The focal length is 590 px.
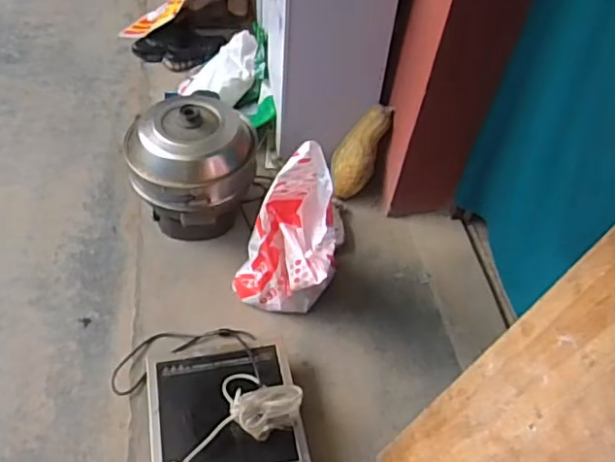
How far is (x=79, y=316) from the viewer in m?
1.97

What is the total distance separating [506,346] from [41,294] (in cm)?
157.9

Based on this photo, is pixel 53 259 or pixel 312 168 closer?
pixel 312 168

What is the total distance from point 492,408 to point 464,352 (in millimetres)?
836

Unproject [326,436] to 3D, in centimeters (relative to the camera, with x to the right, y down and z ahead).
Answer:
(5.3, 57.2, 165.2)

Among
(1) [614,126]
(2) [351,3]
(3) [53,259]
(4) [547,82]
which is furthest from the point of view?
(3) [53,259]

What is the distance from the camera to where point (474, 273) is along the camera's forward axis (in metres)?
2.19

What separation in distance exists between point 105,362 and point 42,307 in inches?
13.11

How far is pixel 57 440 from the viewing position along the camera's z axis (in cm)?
166.8

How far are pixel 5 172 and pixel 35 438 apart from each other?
4.108ft

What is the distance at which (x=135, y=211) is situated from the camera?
2293mm

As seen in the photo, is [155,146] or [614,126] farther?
[155,146]

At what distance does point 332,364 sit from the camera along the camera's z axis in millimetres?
1749

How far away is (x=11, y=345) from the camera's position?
1.87 meters

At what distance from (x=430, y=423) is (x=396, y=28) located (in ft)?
4.34

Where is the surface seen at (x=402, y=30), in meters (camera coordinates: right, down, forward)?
(0.328, -0.694, 2.053)

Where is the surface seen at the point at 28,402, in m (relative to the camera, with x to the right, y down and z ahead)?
(-0.818, 0.502, 1.737)

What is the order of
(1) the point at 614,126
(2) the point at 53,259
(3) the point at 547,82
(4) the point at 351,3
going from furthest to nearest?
(2) the point at 53,259 → (4) the point at 351,3 → (3) the point at 547,82 → (1) the point at 614,126

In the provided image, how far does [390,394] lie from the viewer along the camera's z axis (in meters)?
1.71

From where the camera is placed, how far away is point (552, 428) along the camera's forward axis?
3.086ft

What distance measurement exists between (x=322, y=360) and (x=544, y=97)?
1.00 m

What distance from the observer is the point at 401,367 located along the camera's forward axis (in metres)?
1.77

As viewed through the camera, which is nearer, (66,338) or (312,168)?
(312,168)
